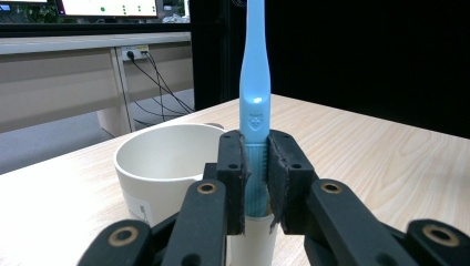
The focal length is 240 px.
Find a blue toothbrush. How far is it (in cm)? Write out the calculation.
Location: (255, 78)
Edges: (239, 108), (269, 108)
Size in the image = 269 - 239 = 30 px
True size ≈ 1.2 cm
Distance = focal length · true size / size in the image = 240 · 1.2 / 30 = 9.6 cm
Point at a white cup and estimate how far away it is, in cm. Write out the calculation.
Location: (162, 157)
Edges: (127, 206), (190, 124)
Size in the image = √((190 - 127)² + (206 - 124)²) = 103 px
True size ≈ 7.3 cm
Distance = focal length · true size / size in the image = 240 · 7.3 / 103 = 17.0 cm
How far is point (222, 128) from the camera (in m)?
0.406
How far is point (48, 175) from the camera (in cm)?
29.1
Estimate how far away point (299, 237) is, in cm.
20.7
